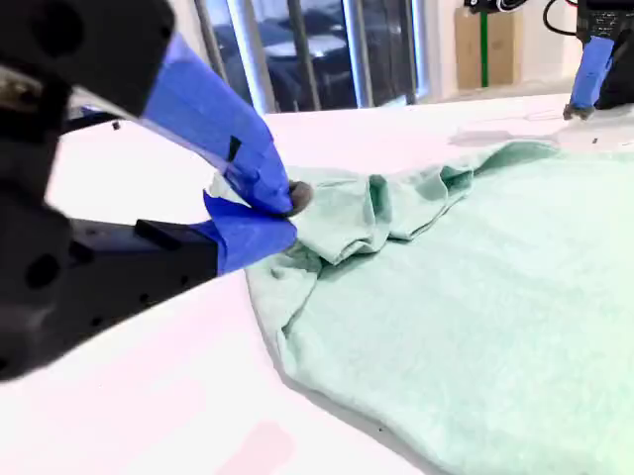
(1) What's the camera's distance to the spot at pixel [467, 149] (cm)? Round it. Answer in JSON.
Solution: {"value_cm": 30}
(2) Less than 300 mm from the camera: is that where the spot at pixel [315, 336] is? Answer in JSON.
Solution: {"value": true}
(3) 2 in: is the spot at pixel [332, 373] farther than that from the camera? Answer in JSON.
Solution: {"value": true}
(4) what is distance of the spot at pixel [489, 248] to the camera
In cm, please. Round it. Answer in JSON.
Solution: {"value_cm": 17}
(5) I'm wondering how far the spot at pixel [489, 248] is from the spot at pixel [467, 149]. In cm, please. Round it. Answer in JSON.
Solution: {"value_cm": 15}
